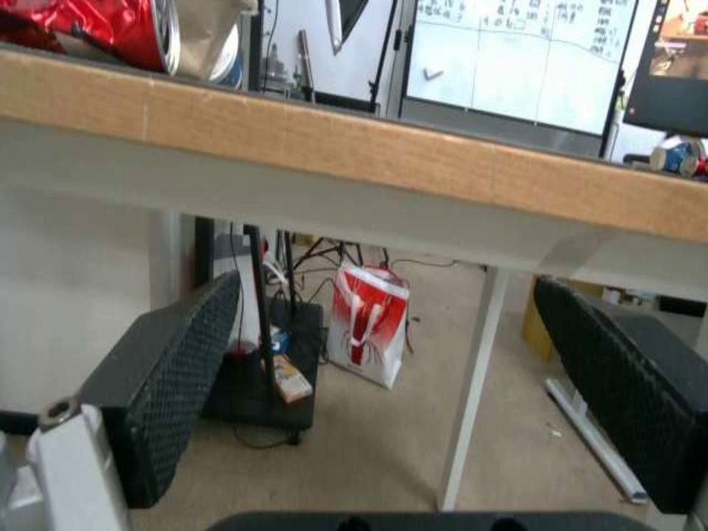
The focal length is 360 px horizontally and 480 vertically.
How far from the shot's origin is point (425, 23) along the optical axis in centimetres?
233.3

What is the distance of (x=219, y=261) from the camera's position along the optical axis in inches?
42.04

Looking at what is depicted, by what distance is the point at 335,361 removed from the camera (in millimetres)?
1433

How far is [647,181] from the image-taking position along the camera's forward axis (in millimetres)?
156

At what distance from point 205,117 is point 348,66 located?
8.697 ft

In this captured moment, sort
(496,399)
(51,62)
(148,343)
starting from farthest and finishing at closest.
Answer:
(496,399)
(51,62)
(148,343)

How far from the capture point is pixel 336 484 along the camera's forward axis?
98.1cm

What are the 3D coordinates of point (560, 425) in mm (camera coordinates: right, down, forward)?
(771, 444, 1358)

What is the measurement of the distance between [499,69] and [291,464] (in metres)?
2.303

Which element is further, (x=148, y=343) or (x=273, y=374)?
(x=273, y=374)

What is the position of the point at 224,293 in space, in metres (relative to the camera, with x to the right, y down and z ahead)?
(-0.036, 0.005, 0.098)

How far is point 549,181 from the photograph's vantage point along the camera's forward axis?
6.08 inches

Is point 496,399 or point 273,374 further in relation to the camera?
point 496,399

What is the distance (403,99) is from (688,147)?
1635 millimetres

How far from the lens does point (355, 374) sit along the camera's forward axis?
1419 millimetres

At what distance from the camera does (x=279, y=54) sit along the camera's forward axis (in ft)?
8.303

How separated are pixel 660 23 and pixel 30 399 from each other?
6.402ft

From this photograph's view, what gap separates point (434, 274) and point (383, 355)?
1.381 m

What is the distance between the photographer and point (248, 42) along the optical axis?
126.8 centimetres

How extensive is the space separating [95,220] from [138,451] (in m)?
0.953

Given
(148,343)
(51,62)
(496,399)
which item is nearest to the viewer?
(148,343)

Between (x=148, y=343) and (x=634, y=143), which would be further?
(x=634, y=143)

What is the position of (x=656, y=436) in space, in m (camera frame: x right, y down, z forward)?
(0.064, 0.027, 0.077)
